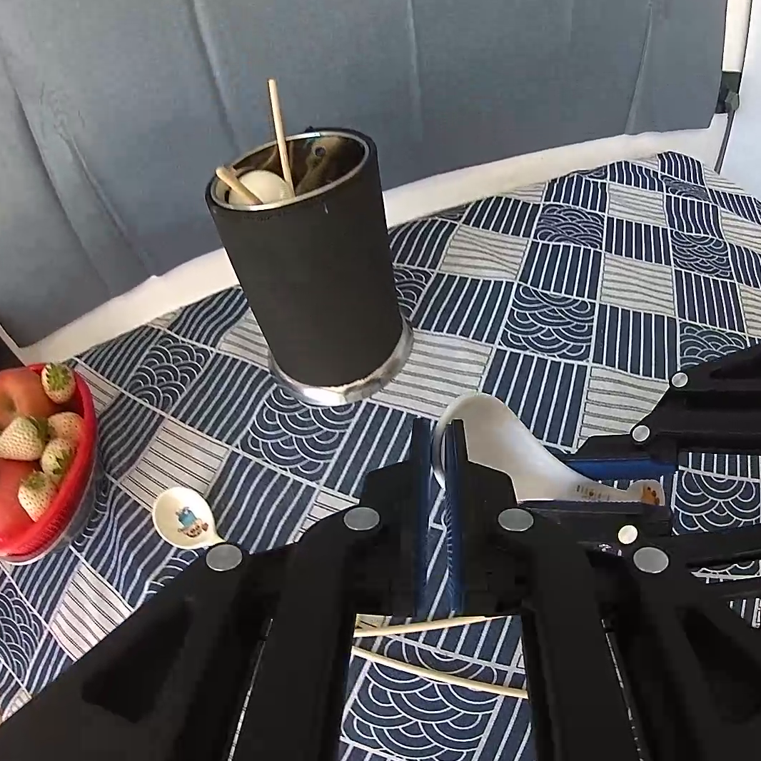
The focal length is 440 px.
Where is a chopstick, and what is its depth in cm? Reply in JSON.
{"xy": [274, 96], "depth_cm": 25.7}
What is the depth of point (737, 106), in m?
0.627
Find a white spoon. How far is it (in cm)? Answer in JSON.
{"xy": [183, 518], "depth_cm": 24.5}
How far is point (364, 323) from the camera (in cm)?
28.6
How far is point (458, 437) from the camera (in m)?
0.108
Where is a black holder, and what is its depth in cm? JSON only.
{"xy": [310, 257], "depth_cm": 23.1}
